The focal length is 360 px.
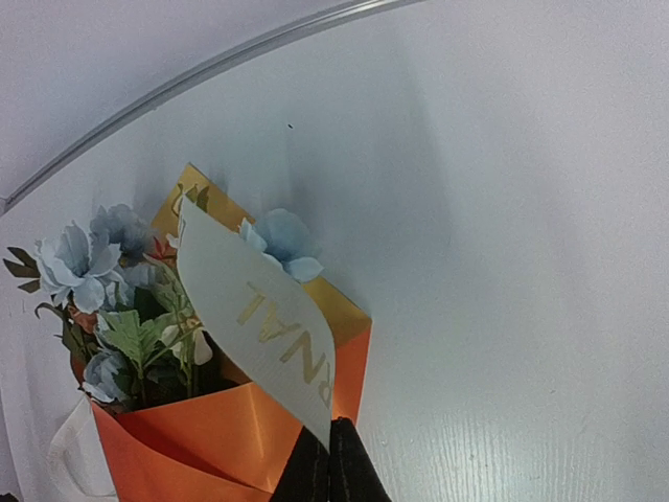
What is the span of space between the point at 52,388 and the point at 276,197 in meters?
0.402

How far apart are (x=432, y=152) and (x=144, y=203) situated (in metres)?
0.282

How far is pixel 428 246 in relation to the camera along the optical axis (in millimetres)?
244

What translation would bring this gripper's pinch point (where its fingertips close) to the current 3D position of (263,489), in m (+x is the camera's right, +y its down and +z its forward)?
(-0.044, 0.107, 0.108)

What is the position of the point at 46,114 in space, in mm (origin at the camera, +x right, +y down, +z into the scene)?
(-380, -186, 361)

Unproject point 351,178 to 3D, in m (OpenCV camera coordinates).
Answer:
(0.019, -0.056, 0.270)

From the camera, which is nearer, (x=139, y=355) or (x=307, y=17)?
(x=139, y=355)

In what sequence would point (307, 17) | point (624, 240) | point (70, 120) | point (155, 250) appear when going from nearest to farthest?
1. point (624, 240)
2. point (155, 250)
3. point (307, 17)
4. point (70, 120)

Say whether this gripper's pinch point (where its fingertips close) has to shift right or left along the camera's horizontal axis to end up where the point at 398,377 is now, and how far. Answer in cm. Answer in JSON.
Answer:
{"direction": "right", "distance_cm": 4.7}

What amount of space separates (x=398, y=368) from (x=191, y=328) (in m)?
0.150

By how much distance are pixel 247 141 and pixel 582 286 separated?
0.294 m

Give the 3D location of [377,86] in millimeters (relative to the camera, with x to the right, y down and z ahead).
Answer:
(42, -137, 276)

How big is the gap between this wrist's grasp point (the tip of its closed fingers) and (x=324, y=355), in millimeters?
23

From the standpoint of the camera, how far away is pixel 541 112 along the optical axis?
22.9cm

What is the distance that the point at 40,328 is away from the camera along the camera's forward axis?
1.264ft

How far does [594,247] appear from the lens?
0.204 metres

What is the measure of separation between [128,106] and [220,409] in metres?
0.394

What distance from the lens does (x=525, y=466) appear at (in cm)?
19.4

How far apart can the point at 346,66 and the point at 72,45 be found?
297 mm

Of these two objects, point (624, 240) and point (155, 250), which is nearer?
point (624, 240)

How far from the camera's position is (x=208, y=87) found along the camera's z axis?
0.340m

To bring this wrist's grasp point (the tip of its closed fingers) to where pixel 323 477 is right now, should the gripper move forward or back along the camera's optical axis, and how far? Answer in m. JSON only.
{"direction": "back", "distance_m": 0.028}

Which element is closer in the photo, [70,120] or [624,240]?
[624,240]

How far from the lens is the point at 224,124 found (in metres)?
0.321

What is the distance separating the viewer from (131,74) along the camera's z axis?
0.351m

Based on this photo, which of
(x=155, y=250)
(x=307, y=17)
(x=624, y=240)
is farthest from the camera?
(x=307, y=17)

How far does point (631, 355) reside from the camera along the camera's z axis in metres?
0.182
